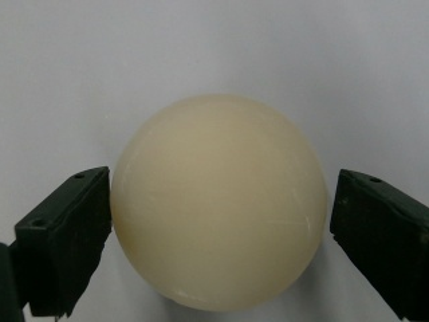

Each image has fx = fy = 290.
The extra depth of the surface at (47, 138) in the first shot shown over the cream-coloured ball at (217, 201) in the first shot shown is 3.5 centimeters.
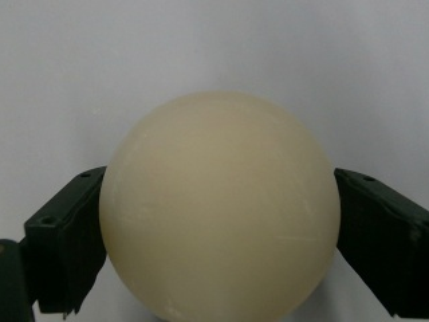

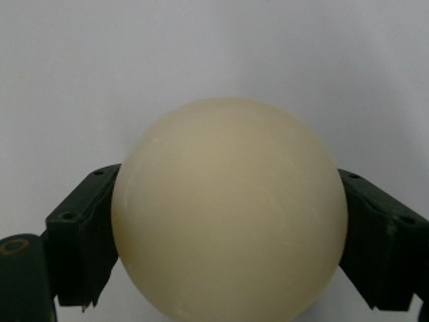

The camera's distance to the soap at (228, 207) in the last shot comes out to 7.0 centimeters.
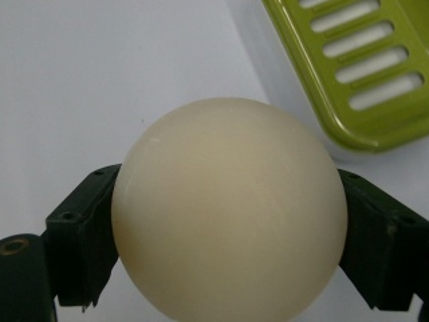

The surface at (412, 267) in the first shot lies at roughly 6.9 centimeters from the camera.
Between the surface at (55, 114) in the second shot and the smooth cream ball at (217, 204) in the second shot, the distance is 8.0 centimeters.
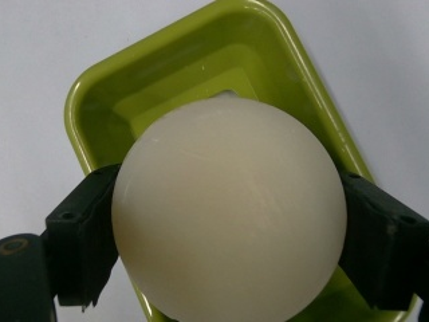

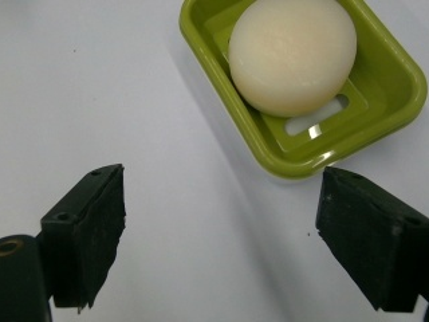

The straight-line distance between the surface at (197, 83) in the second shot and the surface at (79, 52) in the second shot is 4.8 centimeters.
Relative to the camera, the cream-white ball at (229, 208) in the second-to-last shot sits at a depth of 7.3 centimeters.
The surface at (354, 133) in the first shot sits 12.4 centimeters from the camera.
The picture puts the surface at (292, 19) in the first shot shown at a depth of 12.7 centimeters.
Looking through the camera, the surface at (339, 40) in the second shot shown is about 11.6 centimeters away.
